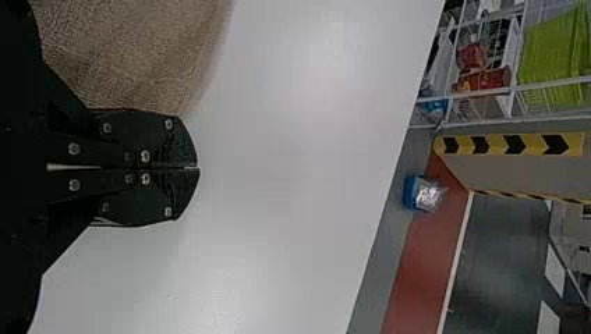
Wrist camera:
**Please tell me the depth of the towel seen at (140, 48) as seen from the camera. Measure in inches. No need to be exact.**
About 8 in.

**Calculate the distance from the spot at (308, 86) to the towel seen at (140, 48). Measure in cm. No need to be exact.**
roughly 15 cm

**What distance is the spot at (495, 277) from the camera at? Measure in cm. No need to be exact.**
334 cm from the camera.

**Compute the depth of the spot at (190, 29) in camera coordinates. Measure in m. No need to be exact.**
The depth is 0.22 m.

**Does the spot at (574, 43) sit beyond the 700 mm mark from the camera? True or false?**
true

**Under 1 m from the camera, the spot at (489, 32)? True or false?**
false

